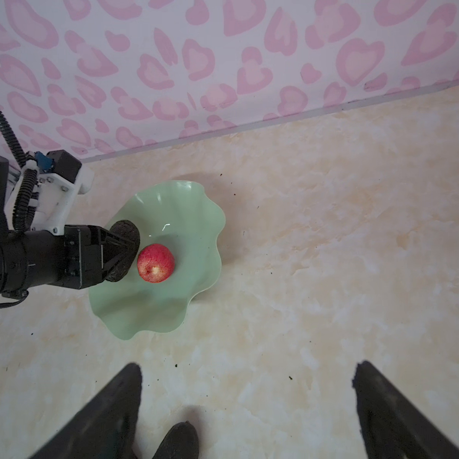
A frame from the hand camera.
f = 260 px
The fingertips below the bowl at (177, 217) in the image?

Yes.

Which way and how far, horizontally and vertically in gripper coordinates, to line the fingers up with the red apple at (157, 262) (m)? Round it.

The gripper should go 0.12 m to the left and 0.12 m down.

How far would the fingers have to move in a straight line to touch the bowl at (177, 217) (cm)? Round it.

I'd put it at 37 cm.

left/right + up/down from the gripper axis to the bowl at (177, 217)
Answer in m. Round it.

To line the gripper up with the bowl at (177, 217) in its own frame, it should move 0.11 m to the left and 0.09 m down.

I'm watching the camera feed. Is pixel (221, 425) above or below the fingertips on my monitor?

In the image, pixel (221, 425) is below the fingertips.

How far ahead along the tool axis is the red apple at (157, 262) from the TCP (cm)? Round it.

25 cm more.

